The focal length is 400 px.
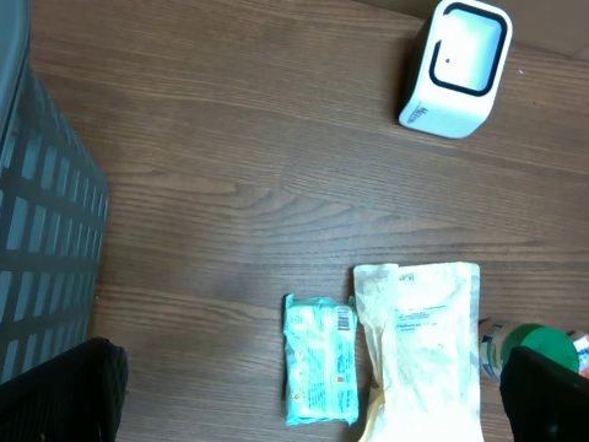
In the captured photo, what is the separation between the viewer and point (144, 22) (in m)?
0.448

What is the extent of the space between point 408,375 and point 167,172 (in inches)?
12.65

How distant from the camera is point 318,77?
1.527ft

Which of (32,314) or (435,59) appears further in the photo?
(435,59)

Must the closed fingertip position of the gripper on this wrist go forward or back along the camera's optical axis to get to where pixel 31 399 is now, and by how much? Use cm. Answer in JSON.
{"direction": "back", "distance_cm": 2.6}

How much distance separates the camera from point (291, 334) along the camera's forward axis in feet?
1.311

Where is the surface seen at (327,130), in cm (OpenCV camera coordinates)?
(3.8, -10.3, 45.7)

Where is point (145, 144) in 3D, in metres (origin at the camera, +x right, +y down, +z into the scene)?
(-0.157, -0.081, 0.428)

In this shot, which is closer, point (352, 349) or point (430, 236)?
point (352, 349)

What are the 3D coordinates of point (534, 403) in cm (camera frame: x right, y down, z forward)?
(5.0, 3.8, 8.0)

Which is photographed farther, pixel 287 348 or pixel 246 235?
pixel 246 235

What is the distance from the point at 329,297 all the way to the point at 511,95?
34.8 centimetres

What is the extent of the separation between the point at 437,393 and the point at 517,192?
0.260 m

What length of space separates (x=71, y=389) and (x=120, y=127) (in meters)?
0.397

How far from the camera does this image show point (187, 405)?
1.297 feet

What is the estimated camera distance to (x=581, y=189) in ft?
1.602

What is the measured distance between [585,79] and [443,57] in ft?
0.849

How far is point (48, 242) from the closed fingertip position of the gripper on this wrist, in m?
0.211

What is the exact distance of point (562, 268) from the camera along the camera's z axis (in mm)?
469

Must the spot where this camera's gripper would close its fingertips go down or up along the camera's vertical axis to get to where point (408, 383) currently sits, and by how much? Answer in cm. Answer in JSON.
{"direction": "down", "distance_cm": 12.5}

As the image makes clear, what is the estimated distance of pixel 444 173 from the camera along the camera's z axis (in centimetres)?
46.8

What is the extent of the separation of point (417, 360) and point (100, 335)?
0.316 m

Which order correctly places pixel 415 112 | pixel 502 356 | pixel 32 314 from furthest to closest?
pixel 415 112 > pixel 502 356 > pixel 32 314

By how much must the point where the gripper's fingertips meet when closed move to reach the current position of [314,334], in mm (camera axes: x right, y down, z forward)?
(18, 80, 304)

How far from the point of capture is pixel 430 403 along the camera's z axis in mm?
384

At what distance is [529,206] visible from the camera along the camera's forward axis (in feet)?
1.560

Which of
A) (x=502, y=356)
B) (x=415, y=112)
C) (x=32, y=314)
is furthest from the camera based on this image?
(x=415, y=112)
